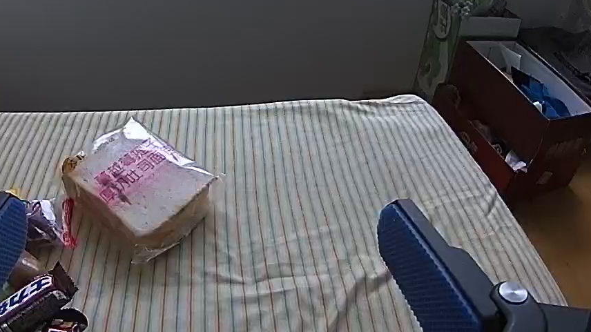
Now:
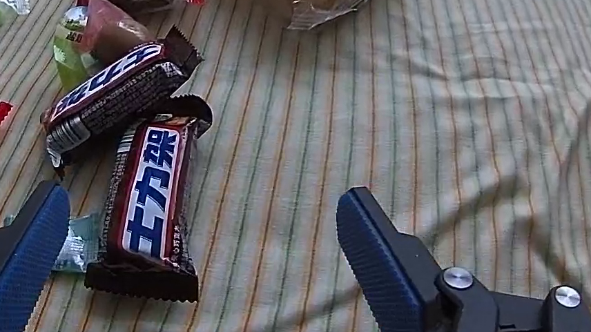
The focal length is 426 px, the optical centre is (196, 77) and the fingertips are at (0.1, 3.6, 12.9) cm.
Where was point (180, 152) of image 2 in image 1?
out of view
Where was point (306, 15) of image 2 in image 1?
[143, 253]
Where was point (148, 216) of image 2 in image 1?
out of view
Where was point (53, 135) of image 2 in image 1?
out of view
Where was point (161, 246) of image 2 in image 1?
out of view
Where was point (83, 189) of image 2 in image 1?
out of view
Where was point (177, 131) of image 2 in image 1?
[66, 331]
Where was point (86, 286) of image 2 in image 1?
out of view
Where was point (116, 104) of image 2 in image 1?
[28, 316]
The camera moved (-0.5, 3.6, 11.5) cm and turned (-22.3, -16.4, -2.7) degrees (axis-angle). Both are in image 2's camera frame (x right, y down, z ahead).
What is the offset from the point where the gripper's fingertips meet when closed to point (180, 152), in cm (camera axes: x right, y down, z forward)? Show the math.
In image 1: out of view, so can't triangulate
Depth ≈ 15.3 cm
Right of the camera = (x − centre x) × depth ÷ focal length = (180 − 196) × 15.3 ÷ 426 = -0.6 cm
Down from the camera = (y − centre y) × depth ÷ focal length = (152 − 77) × 15.3 ÷ 426 = 2.7 cm
From the fingertips = (right, down, depth) − fingertips = (-0.6, 2.7, 15.3) − (0.1, 3.6, 12.9) = (-0.7, -0.9, 2.4) cm
If I closed now, would that point be between the fingertips? no
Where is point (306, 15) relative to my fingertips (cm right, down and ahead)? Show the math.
In image 1: (143, 253)
Lens distortion: too large to triangulate
Depth ≈ 18.4 cm
Right of the camera ≈ 4.9 cm
Down from the camera ≈ -2.8 cm
From the fingertips = (right, down, depth) − fingertips = (4.9, -2.8, 18.4) − (0.1, 3.6, 12.9) = (4.8, -6.4, 5.5) cm
If I closed now, would that point be between the fingertips? no
